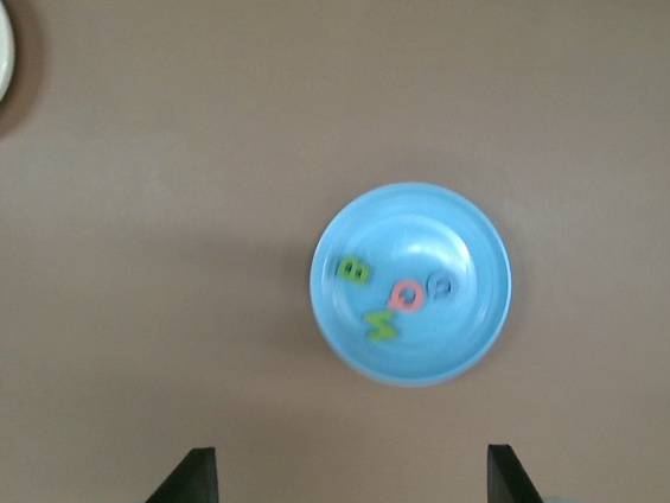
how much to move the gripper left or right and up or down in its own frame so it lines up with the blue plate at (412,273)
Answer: To line the gripper up with the blue plate at (412,273) in its own frame, it should move 4.4 centimetres to the right and 3.7 centimetres up.
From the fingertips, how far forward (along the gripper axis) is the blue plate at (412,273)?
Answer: Around 31.5 centimetres to go.
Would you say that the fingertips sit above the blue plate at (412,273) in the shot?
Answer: No.
